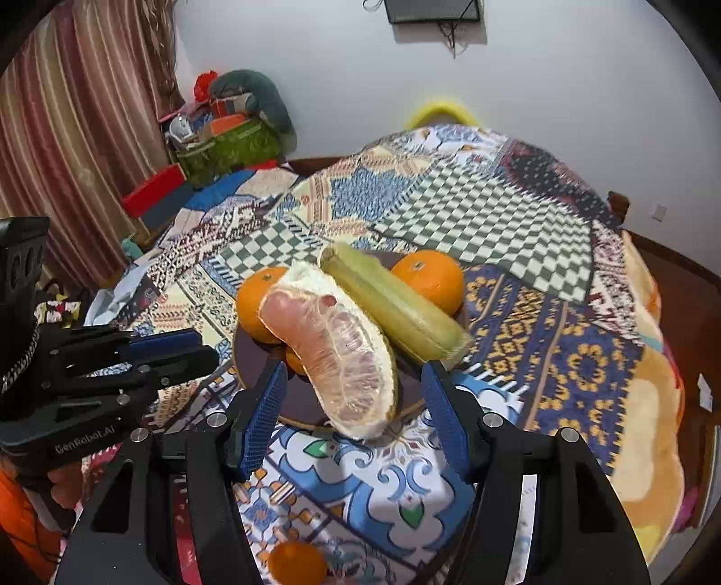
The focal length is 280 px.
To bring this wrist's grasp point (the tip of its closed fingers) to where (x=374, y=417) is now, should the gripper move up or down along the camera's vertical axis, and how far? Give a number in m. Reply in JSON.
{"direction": "down", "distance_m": 0.026}

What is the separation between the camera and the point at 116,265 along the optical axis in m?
1.270

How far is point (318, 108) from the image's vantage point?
125.6cm

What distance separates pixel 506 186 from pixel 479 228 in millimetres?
121

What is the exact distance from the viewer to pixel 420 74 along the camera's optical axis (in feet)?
3.037

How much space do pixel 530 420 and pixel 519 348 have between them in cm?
5.8

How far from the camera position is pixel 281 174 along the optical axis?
0.889m

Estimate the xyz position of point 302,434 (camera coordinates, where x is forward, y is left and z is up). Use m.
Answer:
(0.172, 0.034, -0.093)

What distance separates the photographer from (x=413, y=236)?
0.312 metres

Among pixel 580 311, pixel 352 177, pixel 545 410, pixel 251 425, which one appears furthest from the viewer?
pixel 352 177

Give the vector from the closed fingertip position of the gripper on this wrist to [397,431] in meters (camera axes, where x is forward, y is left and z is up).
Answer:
(0.032, -0.028, -0.048)

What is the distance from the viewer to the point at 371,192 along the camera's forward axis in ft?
1.265

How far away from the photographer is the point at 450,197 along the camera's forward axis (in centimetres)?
35.0

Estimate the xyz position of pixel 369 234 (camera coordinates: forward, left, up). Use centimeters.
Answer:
(33.0, -2.1, 7.7)

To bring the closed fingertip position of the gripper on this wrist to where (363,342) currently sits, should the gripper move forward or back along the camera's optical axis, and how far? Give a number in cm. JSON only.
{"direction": "forward", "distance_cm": 2.1}

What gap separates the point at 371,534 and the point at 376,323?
12.8 cm

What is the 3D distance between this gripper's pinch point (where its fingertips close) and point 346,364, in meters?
0.020

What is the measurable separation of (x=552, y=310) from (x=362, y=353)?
0.170 meters

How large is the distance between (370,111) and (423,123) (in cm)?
28.0

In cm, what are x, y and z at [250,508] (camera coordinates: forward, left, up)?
(13.5, 6.6, -13.7)

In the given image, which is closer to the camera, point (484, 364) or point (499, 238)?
point (484, 364)

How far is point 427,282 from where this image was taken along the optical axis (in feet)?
0.621

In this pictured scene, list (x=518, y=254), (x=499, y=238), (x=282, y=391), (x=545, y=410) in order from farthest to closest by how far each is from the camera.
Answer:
(x=499, y=238), (x=518, y=254), (x=545, y=410), (x=282, y=391)

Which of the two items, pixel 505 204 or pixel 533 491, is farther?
pixel 505 204

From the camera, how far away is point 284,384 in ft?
0.371

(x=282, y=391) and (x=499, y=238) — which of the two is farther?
(x=499, y=238)

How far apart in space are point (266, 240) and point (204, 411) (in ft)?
0.710
